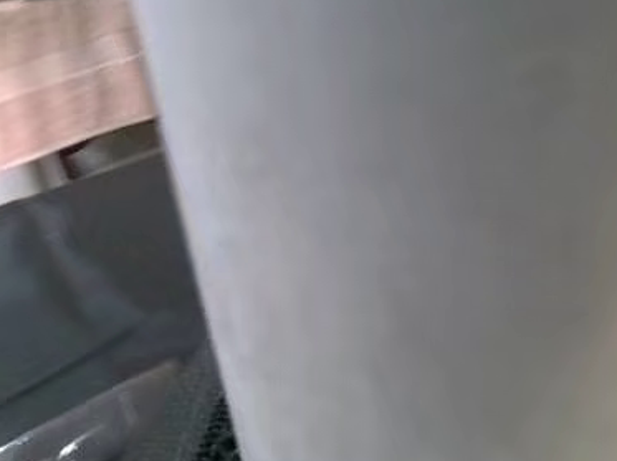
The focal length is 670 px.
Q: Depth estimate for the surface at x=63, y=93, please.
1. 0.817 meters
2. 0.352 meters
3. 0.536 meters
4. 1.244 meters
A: 1
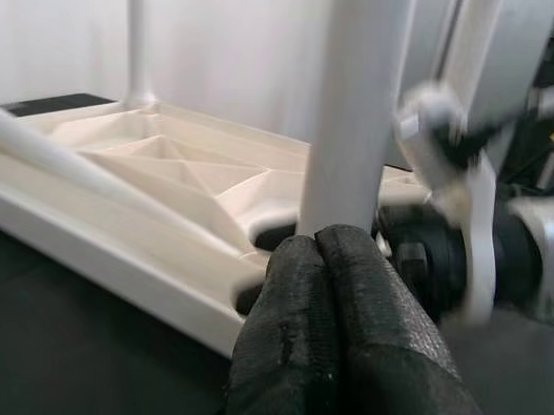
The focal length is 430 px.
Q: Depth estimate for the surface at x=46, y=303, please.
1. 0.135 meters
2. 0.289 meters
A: 2
